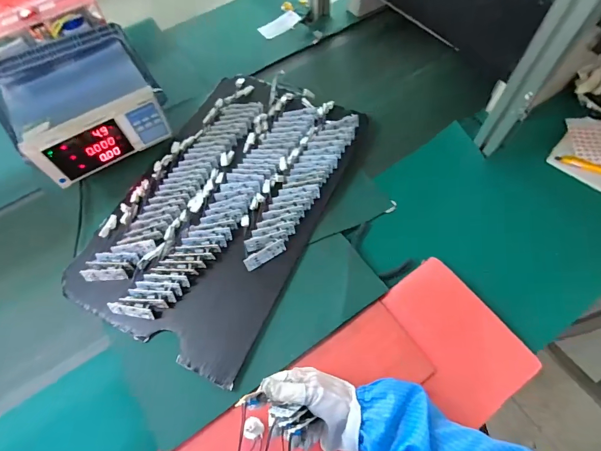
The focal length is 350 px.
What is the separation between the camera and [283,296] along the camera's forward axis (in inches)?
20.15

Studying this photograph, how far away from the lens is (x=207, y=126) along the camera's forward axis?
647 millimetres

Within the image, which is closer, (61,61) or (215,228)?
(215,228)

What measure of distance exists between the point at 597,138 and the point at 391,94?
15.89 inches

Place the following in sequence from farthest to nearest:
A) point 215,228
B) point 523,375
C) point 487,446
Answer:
point 215,228 > point 523,375 > point 487,446

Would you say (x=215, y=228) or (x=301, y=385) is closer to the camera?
(x=301, y=385)

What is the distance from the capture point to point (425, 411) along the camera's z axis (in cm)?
37.3

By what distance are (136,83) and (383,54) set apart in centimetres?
55.2

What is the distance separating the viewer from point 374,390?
0.403 metres

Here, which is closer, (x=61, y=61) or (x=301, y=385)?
(x=301, y=385)

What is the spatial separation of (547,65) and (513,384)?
420 mm

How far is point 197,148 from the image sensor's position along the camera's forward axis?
24.74 inches

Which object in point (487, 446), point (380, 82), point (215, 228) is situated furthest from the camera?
point (380, 82)

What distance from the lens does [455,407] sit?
0.433 meters

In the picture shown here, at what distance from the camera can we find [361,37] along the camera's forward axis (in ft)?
2.721

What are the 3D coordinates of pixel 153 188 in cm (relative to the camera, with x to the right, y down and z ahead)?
(-24.9, -6.3, 59.3)

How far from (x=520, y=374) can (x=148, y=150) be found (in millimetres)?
691

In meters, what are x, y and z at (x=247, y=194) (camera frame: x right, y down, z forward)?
(-0.088, -0.052, 0.582)

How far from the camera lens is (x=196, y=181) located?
1.964 feet

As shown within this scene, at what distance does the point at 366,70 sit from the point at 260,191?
456 millimetres

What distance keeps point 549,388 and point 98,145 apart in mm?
1380

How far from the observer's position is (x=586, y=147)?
2.063 feet

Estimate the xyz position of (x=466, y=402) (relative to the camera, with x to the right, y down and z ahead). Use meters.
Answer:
(0.206, 0.219, 0.434)
